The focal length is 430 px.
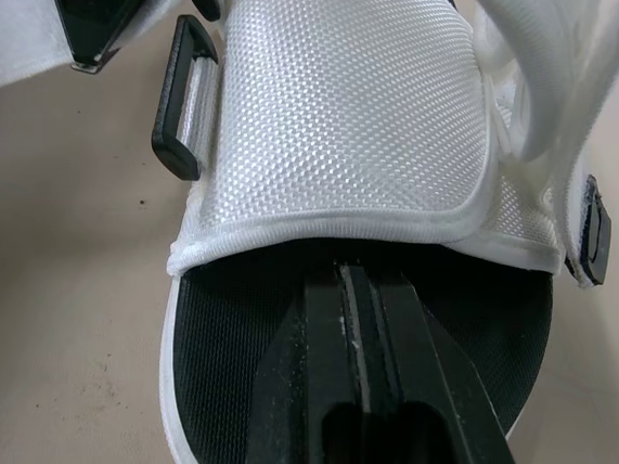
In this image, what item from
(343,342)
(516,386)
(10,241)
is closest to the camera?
(343,342)

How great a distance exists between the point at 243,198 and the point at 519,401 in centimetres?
8.3

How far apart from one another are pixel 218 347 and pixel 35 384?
5.2cm

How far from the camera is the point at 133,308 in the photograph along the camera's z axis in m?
0.119

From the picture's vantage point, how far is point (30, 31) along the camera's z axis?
0.089 meters

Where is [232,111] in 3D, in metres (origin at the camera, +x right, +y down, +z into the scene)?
(-0.016, -0.024, 0.086)

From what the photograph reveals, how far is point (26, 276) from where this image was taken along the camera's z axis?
11.9cm

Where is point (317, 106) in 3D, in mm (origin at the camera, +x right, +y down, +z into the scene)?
(2, -26, 88)

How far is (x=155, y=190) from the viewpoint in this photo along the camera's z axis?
5.66 inches

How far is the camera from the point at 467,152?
0.098 meters

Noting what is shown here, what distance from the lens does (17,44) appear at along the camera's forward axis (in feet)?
0.296

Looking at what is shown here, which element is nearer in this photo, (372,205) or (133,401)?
(372,205)

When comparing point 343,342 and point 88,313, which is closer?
point 343,342

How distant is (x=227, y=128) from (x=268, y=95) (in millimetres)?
10

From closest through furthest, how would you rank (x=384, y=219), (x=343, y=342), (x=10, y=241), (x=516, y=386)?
(x=343, y=342) < (x=384, y=219) < (x=516, y=386) < (x=10, y=241)

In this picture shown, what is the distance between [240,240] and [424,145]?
45mm

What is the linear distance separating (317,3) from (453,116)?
1.61 inches

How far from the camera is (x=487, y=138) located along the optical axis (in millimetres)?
104

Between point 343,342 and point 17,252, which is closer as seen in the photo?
point 343,342

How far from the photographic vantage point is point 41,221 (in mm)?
129

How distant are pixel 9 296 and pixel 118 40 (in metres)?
0.075

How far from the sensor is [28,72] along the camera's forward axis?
0.304 ft

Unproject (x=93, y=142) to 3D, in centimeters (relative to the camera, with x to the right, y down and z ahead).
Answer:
(-7.7, -3.2, 15.1)
